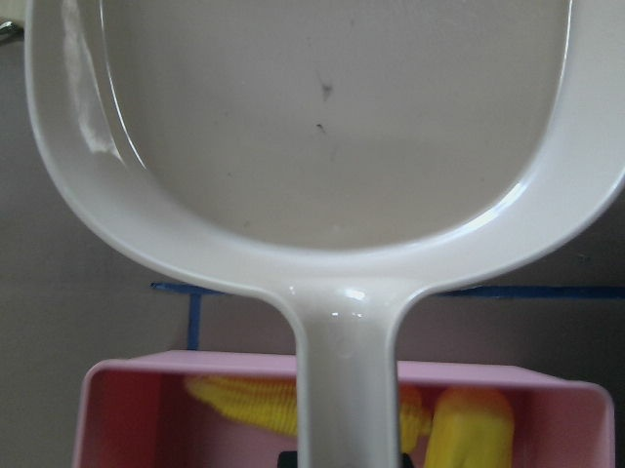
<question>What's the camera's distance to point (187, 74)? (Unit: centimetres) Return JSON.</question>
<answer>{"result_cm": 19.7}</answer>
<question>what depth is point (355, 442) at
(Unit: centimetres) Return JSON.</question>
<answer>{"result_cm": 12.5}</answer>
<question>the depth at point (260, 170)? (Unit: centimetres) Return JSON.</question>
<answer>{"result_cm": 19.2}</answer>
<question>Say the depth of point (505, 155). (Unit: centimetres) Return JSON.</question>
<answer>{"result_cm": 18.8}</answer>
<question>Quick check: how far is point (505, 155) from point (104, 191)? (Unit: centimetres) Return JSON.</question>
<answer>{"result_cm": 16.0}</answer>
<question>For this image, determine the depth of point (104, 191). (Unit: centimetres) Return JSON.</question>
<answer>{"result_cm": 17.3}</answer>
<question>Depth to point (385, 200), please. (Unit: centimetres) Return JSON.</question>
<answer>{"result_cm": 18.8}</answer>
